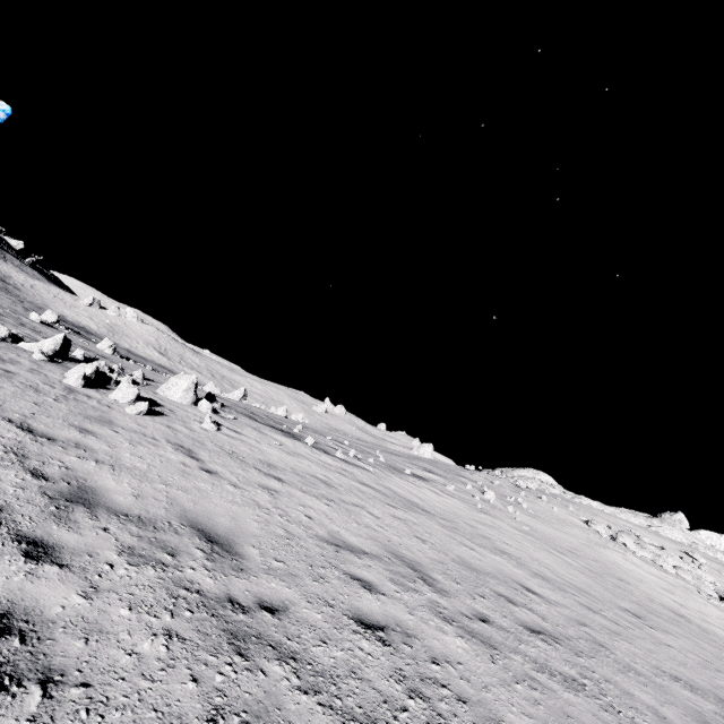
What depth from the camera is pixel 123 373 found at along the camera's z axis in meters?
14.2

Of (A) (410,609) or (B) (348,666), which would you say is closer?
(B) (348,666)

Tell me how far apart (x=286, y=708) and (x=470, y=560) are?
777 cm

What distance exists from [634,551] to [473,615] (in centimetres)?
2193

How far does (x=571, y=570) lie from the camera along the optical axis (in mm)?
13492

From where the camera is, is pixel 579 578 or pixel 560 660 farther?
pixel 579 578

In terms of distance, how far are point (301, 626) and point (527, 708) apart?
114 inches

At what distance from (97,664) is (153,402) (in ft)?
34.7

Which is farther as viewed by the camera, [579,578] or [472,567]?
[579,578]

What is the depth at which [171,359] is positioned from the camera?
2687 inches

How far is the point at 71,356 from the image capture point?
1468 cm

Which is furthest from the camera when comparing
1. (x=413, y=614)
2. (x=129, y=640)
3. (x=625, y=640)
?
(x=625, y=640)

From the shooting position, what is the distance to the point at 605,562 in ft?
56.6

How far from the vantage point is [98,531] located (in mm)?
4062

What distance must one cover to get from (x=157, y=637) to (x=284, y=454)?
922 cm

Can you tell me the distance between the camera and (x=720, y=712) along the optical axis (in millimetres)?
7008

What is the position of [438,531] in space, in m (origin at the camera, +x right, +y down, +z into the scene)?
(2.27, 5.04, 10.78)

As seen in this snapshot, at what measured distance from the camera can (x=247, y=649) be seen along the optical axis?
3.28 meters

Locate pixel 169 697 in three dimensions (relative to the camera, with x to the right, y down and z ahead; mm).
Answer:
(-1357, 2360, 2547)

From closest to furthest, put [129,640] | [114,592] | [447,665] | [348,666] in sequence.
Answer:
[129,640], [114,592], [348,666], [447,665]

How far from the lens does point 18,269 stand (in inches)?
2899

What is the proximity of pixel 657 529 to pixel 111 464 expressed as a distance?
4397cm

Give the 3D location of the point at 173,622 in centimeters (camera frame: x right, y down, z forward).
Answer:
(-168, 232, 322)
